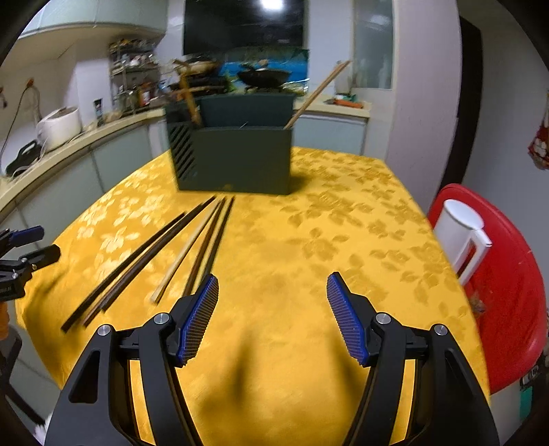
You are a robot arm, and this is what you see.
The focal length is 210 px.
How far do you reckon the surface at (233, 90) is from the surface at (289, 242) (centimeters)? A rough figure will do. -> Looks like 149 cm.
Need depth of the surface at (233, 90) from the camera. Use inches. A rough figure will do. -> Somewhere near 51 in.
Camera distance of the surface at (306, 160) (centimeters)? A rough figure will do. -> It's 49 cm away.
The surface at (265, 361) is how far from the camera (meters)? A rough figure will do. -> Somewhere near 0.14 m.
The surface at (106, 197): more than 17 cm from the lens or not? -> Yes.
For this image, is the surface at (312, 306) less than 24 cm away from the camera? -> Yes.
